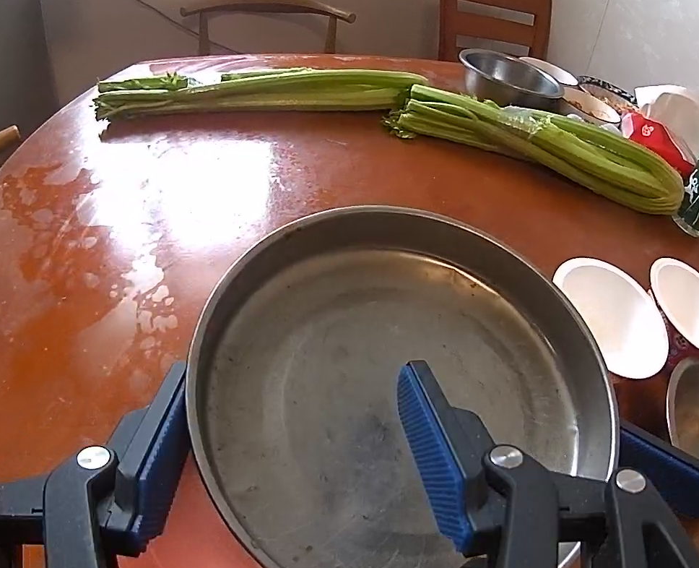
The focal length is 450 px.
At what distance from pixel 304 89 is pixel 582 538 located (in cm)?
51.9

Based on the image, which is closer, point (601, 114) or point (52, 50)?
point (601, 114)

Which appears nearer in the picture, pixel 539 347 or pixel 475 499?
pixel 475 499

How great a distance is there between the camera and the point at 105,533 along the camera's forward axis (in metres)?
0.060

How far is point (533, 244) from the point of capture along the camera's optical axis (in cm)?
40.3

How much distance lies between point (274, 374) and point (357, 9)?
4.562 feet

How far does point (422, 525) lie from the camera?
119 mm

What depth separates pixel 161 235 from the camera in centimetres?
33.5

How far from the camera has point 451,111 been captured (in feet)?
1.605

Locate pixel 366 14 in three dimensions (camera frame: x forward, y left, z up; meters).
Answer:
(1.222, -0.073, 0.853)

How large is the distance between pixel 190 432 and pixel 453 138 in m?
0.485

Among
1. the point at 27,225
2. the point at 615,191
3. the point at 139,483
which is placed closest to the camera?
the point at 139,483

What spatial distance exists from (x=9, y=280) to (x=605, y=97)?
91.0cm

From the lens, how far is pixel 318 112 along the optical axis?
0.512 meters

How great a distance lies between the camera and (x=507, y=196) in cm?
45.2

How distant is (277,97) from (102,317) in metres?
0.337

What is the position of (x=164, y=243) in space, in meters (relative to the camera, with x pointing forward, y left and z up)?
(0.330, 0.147, 0.031)

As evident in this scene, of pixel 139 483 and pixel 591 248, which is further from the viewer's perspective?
pixel 591 248

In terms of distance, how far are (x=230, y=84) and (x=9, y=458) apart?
43.8 centimetres

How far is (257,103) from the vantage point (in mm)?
480

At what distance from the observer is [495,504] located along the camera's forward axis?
0.244 ft

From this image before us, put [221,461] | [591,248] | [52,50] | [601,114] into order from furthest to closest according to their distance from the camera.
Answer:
[52,50] > [601,114] > [591,248] > [221,461]

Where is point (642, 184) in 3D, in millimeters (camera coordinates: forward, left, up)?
(453, -367, 114)
